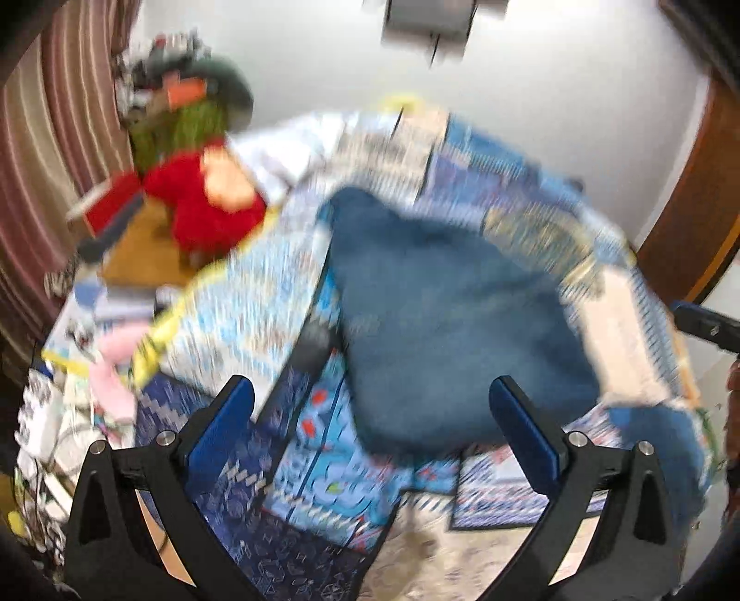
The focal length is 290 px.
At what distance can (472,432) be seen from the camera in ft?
0.68

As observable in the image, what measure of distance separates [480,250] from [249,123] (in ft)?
5.50

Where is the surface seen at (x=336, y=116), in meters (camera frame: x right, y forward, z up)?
(-0.102, 0.693, 0.521)

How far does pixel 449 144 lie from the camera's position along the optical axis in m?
0.67

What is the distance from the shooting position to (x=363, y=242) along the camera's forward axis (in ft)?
1.03

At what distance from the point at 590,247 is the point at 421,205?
13.80 inches

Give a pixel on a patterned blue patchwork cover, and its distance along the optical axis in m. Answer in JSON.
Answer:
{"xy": [259, 287], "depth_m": 0.292}

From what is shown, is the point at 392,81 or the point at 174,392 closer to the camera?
the point at 174,392

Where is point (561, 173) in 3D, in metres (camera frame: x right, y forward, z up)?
(1.230, 1.405, 0.808)

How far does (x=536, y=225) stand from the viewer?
439mm

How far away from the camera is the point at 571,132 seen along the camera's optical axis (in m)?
1.18

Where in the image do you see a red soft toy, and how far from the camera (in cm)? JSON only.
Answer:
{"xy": [208, 208], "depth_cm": 39.5}

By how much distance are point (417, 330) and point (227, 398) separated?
0.19 metres

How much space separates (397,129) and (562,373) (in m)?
0.68

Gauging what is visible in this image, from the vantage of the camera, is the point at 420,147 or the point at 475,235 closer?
the point at 475,235

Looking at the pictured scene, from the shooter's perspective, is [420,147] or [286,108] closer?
[420,147]

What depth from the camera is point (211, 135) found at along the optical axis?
115.2 cm

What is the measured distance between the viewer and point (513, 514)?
0.17 m

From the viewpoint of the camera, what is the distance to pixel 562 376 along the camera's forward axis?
0.21 metres

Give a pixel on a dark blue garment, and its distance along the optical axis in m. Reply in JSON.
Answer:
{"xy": [444, 315], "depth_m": 0.264}
